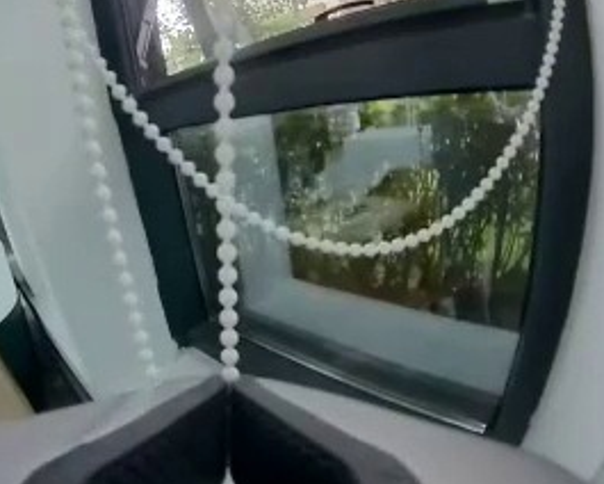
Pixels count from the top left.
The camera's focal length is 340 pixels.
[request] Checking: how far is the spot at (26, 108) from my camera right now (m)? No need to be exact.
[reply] 0.49 meters
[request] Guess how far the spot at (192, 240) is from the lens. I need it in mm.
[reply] 852 millimeters
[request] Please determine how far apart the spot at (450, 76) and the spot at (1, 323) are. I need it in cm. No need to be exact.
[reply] 141 centimeters
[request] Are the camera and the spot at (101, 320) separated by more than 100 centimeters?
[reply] nope
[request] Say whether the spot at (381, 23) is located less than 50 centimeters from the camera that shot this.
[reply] yep
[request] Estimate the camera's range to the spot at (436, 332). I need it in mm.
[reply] 695 millimeters
